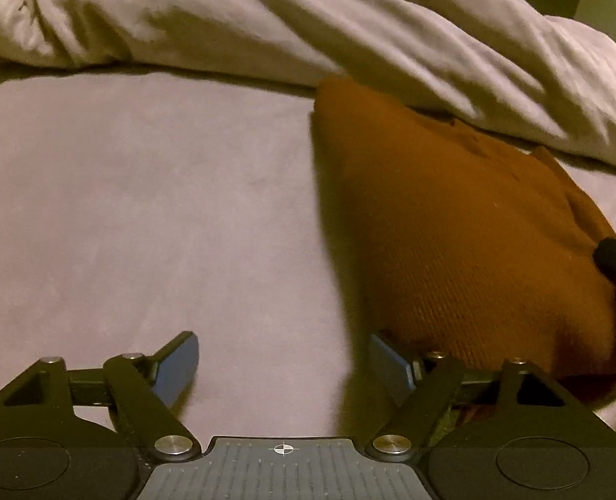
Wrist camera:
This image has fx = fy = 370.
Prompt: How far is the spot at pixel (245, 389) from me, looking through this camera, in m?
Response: 0.166 m

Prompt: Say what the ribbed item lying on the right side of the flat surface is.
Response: It is a piece of brown knitted fabric that looks like a garment.

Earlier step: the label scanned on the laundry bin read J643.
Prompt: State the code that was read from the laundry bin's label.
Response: J643

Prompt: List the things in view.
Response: A brown knitted fabric item, a pale sheet, bunched bedding and the gripper's two fingers are in view.

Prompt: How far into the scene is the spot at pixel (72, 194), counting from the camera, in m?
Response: 0.222 m

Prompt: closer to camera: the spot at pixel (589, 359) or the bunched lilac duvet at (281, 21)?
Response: the spot at pixel (589, 359)

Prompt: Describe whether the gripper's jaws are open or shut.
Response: The gripper's jaws are open.

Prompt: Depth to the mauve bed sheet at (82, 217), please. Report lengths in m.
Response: 0.212 m

